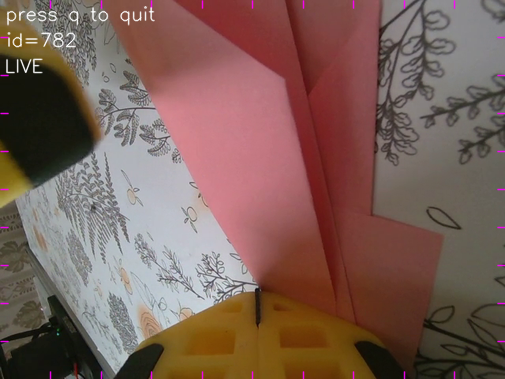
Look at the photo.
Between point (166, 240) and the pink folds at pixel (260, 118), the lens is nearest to the pink folds at pixel (260, 118).
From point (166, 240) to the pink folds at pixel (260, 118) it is nine centimetres.
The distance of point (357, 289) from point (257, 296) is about three centimetres.
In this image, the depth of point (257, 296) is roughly eight centimetres.
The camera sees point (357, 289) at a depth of seven centimetres.
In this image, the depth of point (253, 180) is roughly seven centimetres.
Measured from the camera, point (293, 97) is six centimetres away.
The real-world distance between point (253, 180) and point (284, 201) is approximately one centimetre.
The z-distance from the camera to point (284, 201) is seven centimetres.
